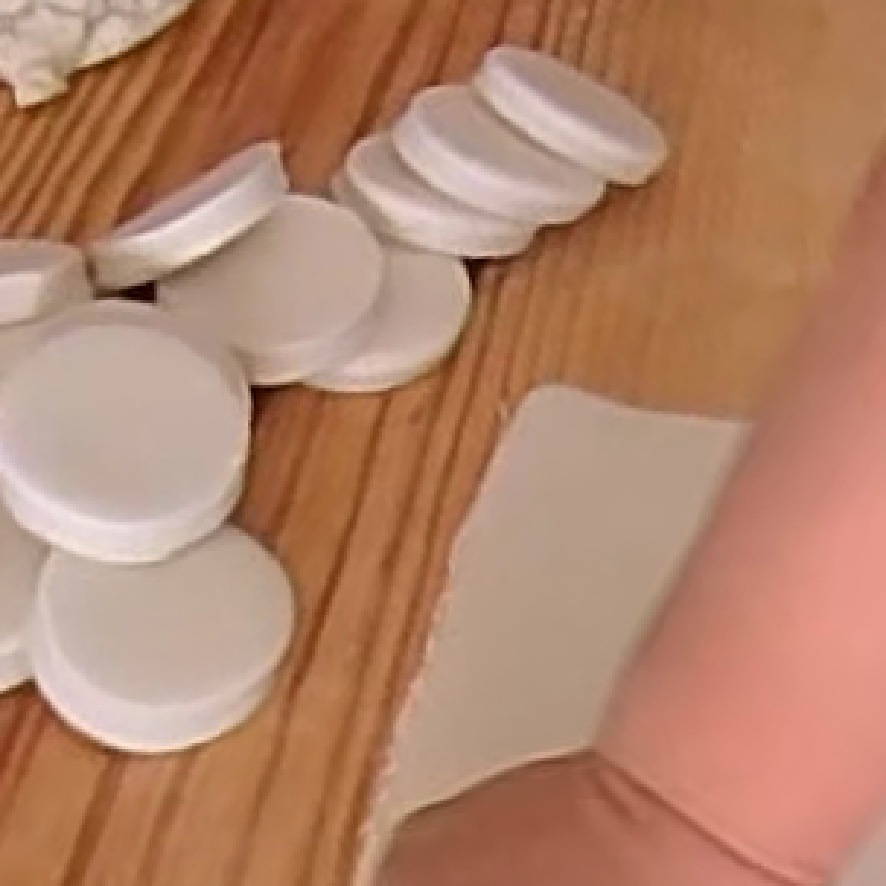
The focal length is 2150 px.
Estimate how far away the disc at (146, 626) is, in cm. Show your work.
Edges: (30, 638), (292, 638)
Actual span ≈ 7.8 cm
Span in pixels = 292 - 30 = 262 px
Depth = focal length × actual span / span in pixels = 2150 × 7.8 / 262 = 64.0 cm
